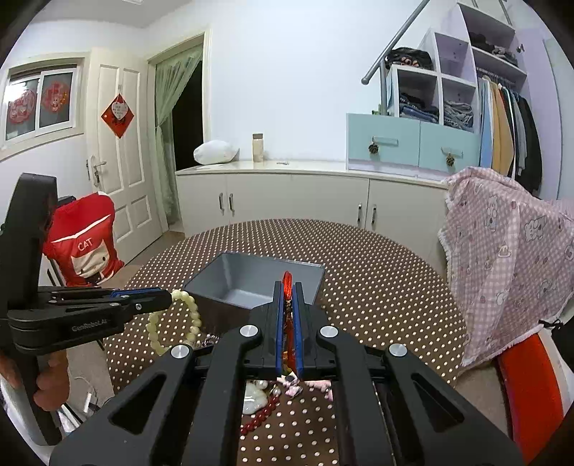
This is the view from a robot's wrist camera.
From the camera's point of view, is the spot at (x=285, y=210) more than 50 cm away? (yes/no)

Yes

